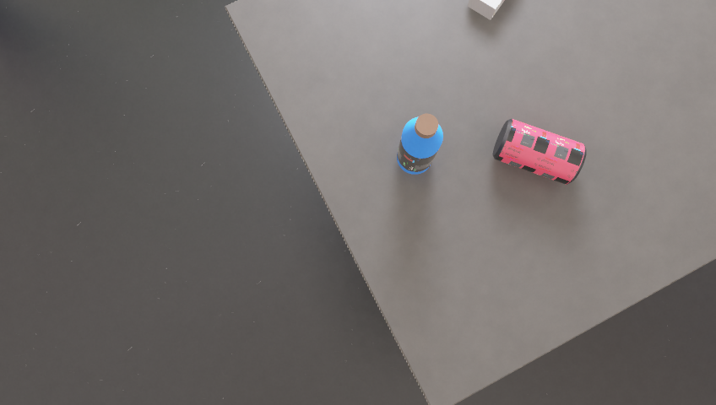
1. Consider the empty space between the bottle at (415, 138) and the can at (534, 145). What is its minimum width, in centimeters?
9 centimeters.
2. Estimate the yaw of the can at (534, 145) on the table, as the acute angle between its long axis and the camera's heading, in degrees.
69°.
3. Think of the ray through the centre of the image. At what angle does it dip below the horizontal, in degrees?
78°.
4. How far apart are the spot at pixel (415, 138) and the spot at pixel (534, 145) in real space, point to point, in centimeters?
19 centimeters.
